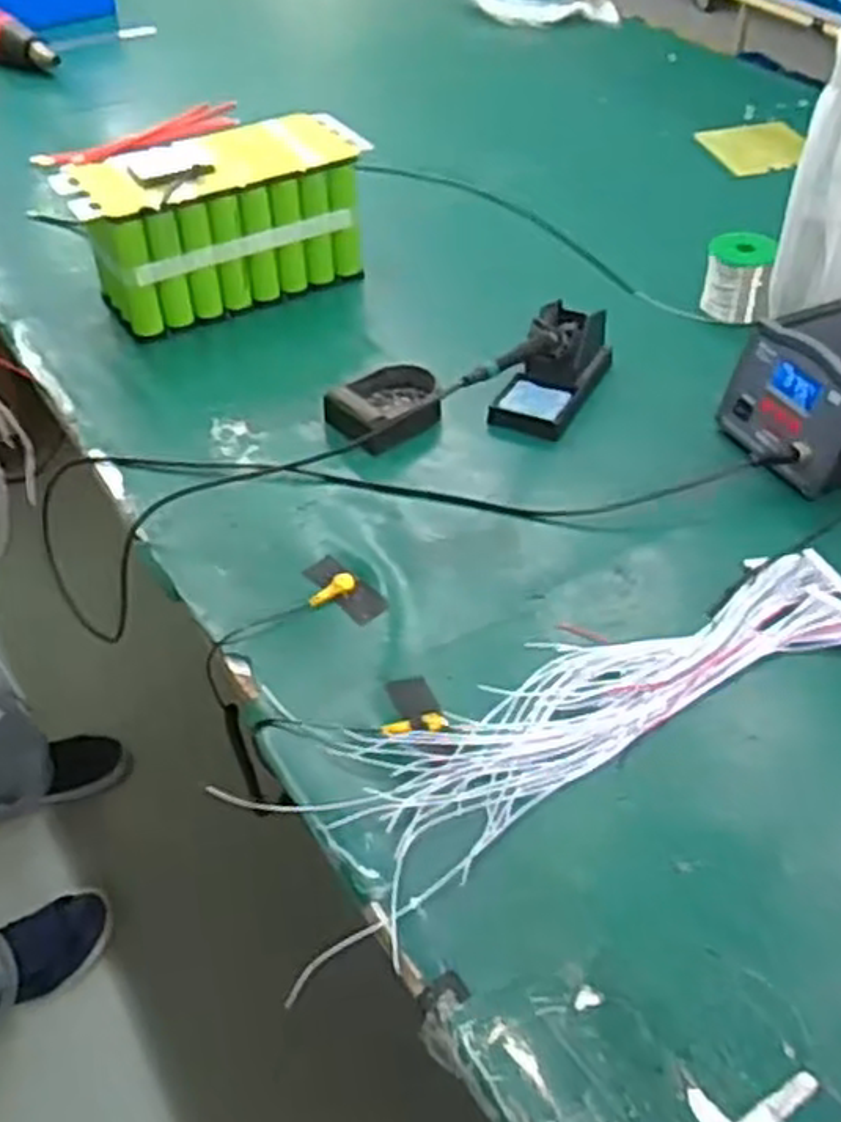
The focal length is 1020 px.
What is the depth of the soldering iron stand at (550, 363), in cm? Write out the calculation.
Endpoints: (596, 310), (532, 437)
Actual size: about 13.5 cm
Size in the image = sqrt((596 - 532)^2 + (437 - 310)^2) = 142 px
Distance = focal length * actual size / size in the image = 1020 * 13.5 / 142 = 97.0 cm
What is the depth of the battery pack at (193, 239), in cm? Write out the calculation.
Endpoints: (74, 219), (370, 145)
Actual size: about 33.3 cm
Size in the image = sqrt((370 - 74)^2 + (219 - 145)^2) = 305 px
Distance = focal length * actual size / size in the image = 1020 * 33.3 / 305 = 111.4 cm
